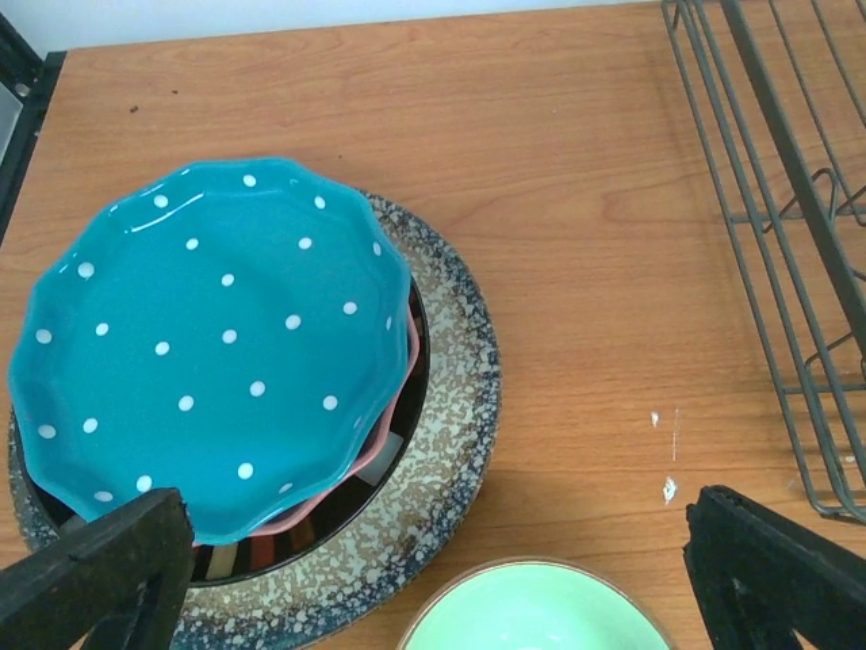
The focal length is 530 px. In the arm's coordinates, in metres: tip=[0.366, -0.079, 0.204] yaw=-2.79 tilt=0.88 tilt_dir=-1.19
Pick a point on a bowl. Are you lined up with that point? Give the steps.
Bowl: pixel (512, 603)
Where the gripper would land, going straight down: (451, 559)
Error right in the picture ≈ 0.026 m
Error up in the picture ≈ -0.018 m
Picture right, in the arm's axes = (cos(yaw), sin(yaw)) = (cos(-2.79), sin(-2.79)) = (-0.939, -0.344)
Picture up, in the arm's axes = (-sin(yaw), cos(yaw)) = (0.344, -0.939)
Move = error right × picture right + error up × picture up = 0.026 × (-0.939, -0.344) + (-0.018) × (0.344, -0.939) = (-0.031, 0.008) m
New position = tip + move = (0.366, -0.079) + (-0.031, 0.008) = (0.335, -0.071) m
Length of the move = √((-0.031)² + 0.008²) = 0.032 m
Lined up (within 0.02 m)? 0.032 ≥ 0.02, so no
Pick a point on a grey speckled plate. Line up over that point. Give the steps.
Grey speckled plate: pixel (299, 603)
Where the gripper would land, going straight down: (451, 559)
Error right in the picture ≈ -0.073 m
Error up in the picture ≈ -0.020 m
Picture right, in the arm's axes = (cos(yaw), sin(yaw)) = (cos(-2.79), sin(-2.79)) = (-0.939, -0.344)
Picture up, in the arm's axes = (-sin(yaw), cos(yaw)) = (0.344, -0.939)
Move = error right × picture right + error up × picture up = -0.073 × (-0.939, -0.344) + (-0.020) × (0.344, -0.939) = (0.062, 0.044) m
New position = tip + move = (0.366, -0.079) + (0.062, 0.044) = (0.428, -0.035) m
Length of the move = √(0.062² + 0.044²) = 0.076 m
Lined up already (within 0.02 m)? 0.076 ≥ 0.02, so no
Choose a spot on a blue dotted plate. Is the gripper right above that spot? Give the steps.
Blue dotted plate: pixel (211, 348)
Where the gripper would land, going straight down: (451, 559)
Error right in the picture ≈ -0.116 m
Error up in the picture ≈ 0.095 m
Picture right, in the arm's axes = (cos(yaw), sin(yaw)) = (cos(-2.79), sin(-2.79)) = (-0.939, -0.344)
Picture up, in the arm's axes = (-sin(yaw), cos(yaw)) = (0.344, -0.939)
Move = error right × picture right + error up × picture up = -0.116 × (-0.939, -0.344) + 0.095 × (0.344, -0.939) = (0.142, -0.049) m
New position = tip + move = (0.366, -0.079) + (0.142, -0.049) = (0.508, -0.128) m
Length of the move = √(0.142² + (-0.049)²) = 0.150 m
Lined up (within 0.02 m)? 0.150 ≥ 0.02, so no
